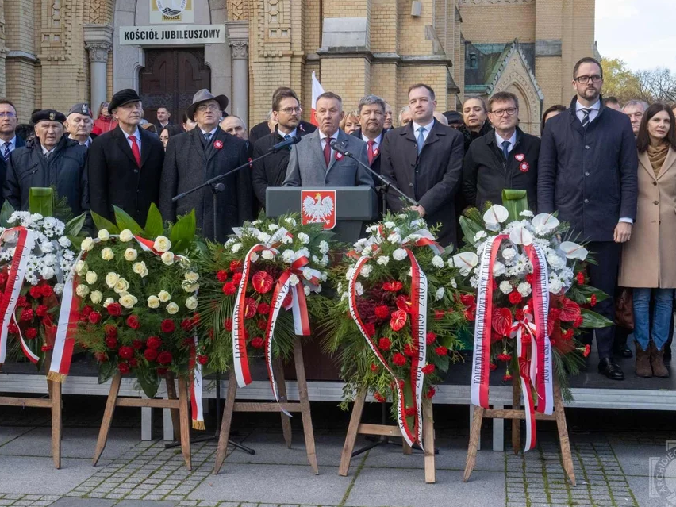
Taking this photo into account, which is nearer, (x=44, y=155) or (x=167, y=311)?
(x=167, y=311)

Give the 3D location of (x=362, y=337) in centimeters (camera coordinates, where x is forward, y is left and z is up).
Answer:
(569, -14, -50)

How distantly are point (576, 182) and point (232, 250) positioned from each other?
2.52 metres

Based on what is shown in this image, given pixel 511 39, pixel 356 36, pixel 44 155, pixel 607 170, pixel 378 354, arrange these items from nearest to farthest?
pixel 378 354
pixel 607 170
pixel 44 155
pixel 356 36
pixel 511 39

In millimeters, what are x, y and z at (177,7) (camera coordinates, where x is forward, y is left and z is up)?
(19323, 3273, 5011)

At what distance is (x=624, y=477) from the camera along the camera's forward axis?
5716 millimetres

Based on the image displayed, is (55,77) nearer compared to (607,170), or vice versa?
(607,170)

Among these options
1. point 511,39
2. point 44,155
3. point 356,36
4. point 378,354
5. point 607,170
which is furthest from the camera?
point 511,39

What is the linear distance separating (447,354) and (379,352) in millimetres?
577

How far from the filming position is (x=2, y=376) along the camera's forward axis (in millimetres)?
6678

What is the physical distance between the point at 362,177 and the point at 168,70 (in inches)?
509

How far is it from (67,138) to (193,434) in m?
2.99

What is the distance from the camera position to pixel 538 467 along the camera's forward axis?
5959 mm

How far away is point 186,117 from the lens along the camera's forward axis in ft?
31.7

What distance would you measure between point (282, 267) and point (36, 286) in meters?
1.65

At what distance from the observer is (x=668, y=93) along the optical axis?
177ft

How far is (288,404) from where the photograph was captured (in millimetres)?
5958

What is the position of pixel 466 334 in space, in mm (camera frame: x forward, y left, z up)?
(6217, -833, -526)

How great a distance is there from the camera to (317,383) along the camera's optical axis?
6.40 metres

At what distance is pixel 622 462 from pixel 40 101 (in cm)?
1573

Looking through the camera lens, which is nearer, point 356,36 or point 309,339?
point 309,339

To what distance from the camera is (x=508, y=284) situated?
5567 millimetres

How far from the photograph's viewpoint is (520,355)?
18.4ft
